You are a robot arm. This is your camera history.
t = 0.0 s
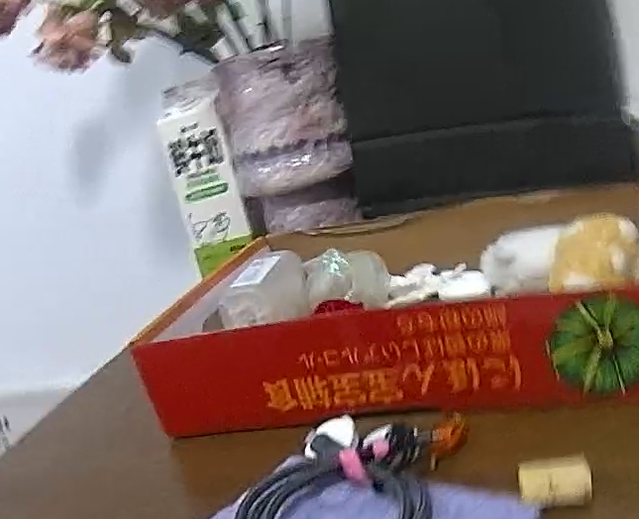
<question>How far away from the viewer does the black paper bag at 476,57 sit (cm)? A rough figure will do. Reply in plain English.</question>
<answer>The distance from the camera to the black paper bag at 476,57 is 62 cm.</answer>
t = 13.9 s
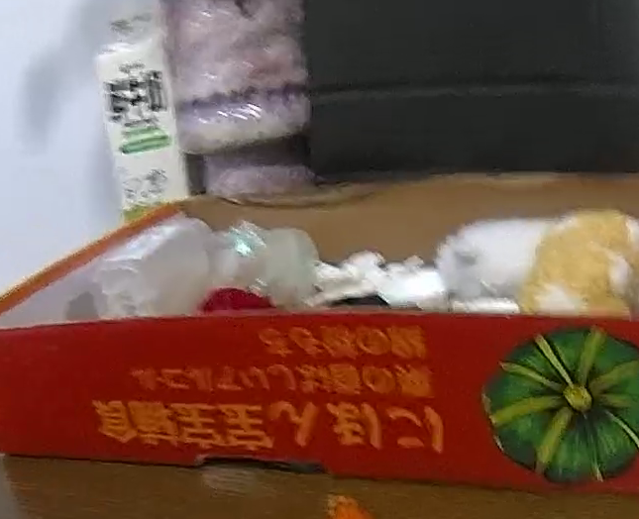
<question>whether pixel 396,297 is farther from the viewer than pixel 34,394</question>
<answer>yes</answer>
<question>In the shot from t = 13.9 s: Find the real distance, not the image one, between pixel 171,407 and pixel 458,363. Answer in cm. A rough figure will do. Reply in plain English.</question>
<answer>Taking depth into account, pixel 171,407 and pixel 458,363 are 12 cm apart.</answer>
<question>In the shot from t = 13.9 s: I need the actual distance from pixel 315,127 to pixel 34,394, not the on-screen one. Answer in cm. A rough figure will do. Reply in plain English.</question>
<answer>Measured point to point, pixel 315,127 and pixel 34,394 are 32 cm apart.</answer>
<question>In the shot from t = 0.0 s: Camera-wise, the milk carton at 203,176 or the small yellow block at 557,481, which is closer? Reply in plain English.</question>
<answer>From the camera's viewpoint, the closer of the milk carton at 203,176 and the small yellow block at 557,481 is the small yellow block.</answer>
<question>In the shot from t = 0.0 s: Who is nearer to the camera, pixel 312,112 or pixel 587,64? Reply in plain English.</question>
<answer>Looking at pixel 312,112 and pixel 587,64, what sits nearer the lens is pixel 587,64.</answer>
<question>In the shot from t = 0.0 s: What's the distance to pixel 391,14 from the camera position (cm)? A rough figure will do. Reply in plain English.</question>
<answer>From where the picture was taken, pixel 391,14 is about 65 cm away.</answer>
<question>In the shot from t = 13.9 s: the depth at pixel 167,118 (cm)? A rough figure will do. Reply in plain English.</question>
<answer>Pixel 167,118 sits 66 cm from the camera.</answer>
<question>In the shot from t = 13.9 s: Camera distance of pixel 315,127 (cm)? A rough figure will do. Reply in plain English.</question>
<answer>Relative to the camera, pixel 315,127 sits at a depth of 57 cm.</answer>
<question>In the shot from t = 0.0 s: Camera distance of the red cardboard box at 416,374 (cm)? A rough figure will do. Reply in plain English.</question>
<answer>From the look of it, the red cardboard box at 416,374 is 40 cm from the camera.</answer>
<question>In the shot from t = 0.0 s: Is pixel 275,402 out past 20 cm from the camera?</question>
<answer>yes</answer>
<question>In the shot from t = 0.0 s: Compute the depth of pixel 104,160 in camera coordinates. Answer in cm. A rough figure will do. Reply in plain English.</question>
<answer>The z-distance from the camera to pixel 104,160 is 98 cm.</answer>
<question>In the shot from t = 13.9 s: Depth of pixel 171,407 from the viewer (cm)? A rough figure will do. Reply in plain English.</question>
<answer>Along the camera's viewing axis, pixel 171,407 is 29 cm out.</answer>
